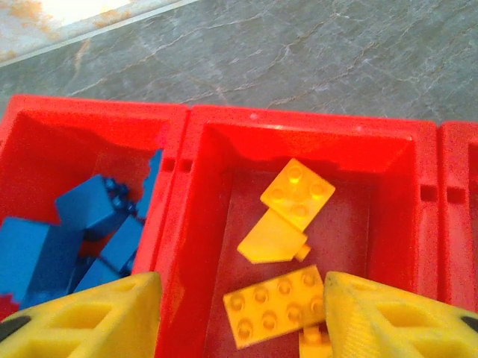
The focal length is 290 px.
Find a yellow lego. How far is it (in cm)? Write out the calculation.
Position in the image: (297, 192)
Opposite edges: (276, 178), (319, 210)
Size in pixels = sqrt((319 - 276)^2 + (210 - 178)^2) = 54 px
Actual size ≈ 3.1 cm
Depth = focal length * actual size / size in pixels = 290 * 3.1 / 54 = 16.6 cm
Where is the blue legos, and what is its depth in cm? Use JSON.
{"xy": [89, 209], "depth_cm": 19.9}
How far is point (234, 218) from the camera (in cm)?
21.2
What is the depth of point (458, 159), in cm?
12.4
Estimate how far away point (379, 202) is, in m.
0.180
